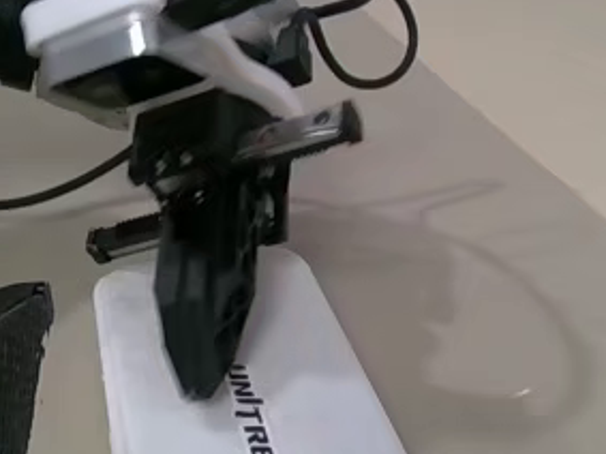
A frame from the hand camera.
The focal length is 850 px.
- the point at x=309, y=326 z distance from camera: 32.4 cm
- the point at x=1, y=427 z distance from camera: 8.2 cm
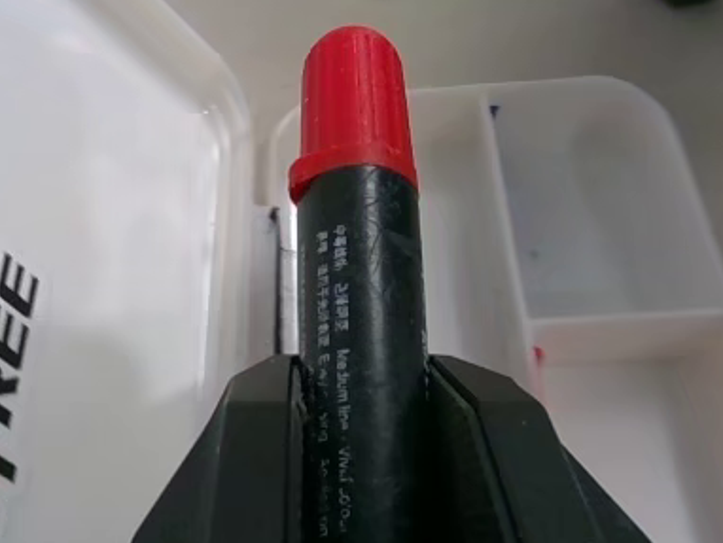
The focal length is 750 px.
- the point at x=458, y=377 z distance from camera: 8.9 cm
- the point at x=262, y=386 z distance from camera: 8.5 cm
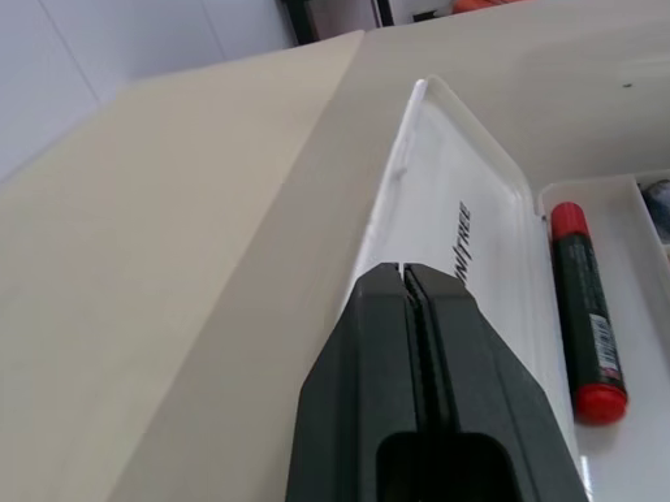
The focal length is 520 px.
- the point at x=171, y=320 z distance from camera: 28.8 cm
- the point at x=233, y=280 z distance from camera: 30.2 cm
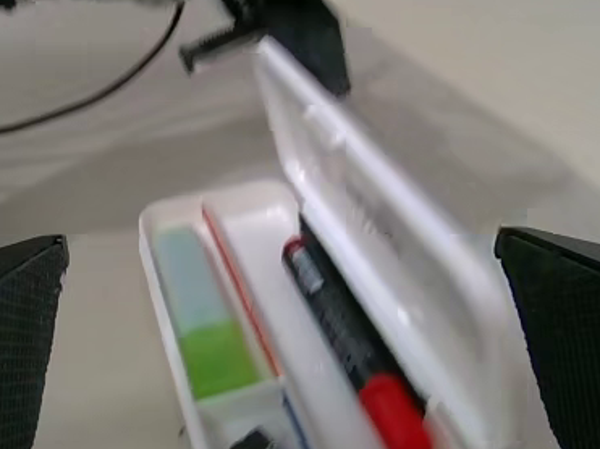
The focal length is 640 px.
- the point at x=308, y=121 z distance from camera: 30.1 cm
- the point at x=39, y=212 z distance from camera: 39.0 cm
